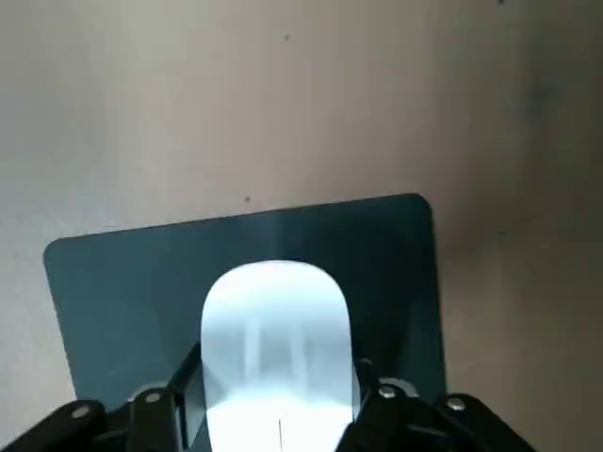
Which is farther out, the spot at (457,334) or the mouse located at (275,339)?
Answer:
Of the spot at (457,334) and the mouse located at (275,339), the camera is farther from the spot at (457,334).
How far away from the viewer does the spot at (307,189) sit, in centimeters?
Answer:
The camera sees the spot at (307,189) at a depth of 18.8 centimeters.
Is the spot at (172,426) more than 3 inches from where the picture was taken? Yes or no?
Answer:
yes
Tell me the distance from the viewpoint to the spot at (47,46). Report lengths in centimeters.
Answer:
Seen from the camera, the spot at (47,46) lies at a depth of 18.1 centimeters.
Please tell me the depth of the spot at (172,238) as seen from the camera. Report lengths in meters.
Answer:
The spot at (172,238) is at a depth of 0.192 meters.
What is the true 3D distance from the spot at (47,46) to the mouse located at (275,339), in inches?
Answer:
Measured point to point, the spot at (47,46) and the mouse located at (275,339) are 7.2 inches apart.
